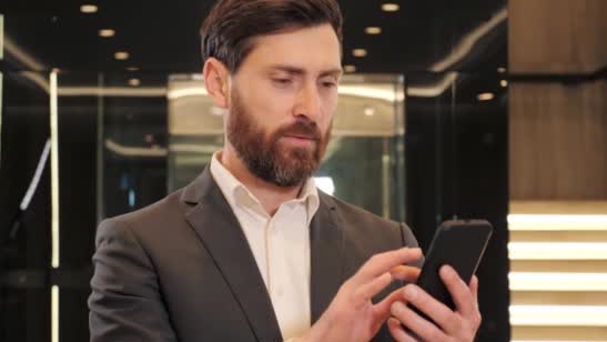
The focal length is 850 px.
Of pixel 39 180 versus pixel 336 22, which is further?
pixel 39 180

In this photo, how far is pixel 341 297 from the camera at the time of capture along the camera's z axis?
1.23 metres

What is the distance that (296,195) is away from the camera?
1.55m

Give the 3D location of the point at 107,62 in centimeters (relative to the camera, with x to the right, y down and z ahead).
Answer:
(-112, -61, 481)

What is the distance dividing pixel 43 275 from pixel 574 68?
4029mm

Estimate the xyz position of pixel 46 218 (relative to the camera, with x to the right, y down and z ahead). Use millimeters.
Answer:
(-1449, 265, 4769)

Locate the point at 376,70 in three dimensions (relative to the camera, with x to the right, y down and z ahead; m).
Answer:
(0.42, -0.58, 4.86)

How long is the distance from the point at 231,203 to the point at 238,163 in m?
0.07

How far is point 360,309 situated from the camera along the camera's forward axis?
1230 mm

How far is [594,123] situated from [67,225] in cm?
391

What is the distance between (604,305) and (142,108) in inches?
121

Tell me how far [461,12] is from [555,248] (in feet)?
5.33

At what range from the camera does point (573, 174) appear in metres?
6.37

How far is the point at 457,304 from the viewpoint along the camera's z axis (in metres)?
1.24

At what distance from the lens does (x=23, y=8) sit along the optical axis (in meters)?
4.79

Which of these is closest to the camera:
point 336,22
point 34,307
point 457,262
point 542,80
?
point 457,262

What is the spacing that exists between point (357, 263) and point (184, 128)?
136 inches

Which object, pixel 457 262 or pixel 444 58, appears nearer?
pixel 457 262

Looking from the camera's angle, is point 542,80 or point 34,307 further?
point 542,80

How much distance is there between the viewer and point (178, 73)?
4.84 m

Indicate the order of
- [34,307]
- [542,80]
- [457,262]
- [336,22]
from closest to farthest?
[457,262], [336,22], [34,307], [542,80]

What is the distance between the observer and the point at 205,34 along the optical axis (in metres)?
1.59

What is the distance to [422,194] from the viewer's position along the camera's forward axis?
4897 millimetres
